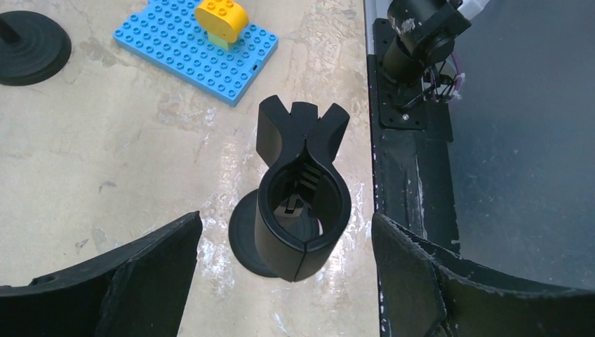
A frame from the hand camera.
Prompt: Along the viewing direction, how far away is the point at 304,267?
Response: around 13.4 cm

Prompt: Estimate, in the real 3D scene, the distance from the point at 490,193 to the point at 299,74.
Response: around 32.7 cm

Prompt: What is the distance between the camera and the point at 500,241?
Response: around 40.4 cm

